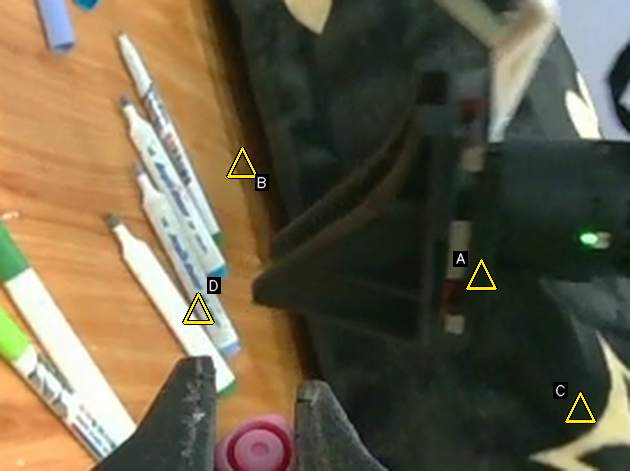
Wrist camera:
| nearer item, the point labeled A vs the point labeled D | the point labeled A |
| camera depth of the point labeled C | 49.3 centimetres |
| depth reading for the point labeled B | 60.2 centimetres |
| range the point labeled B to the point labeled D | 16.1 centimetres |
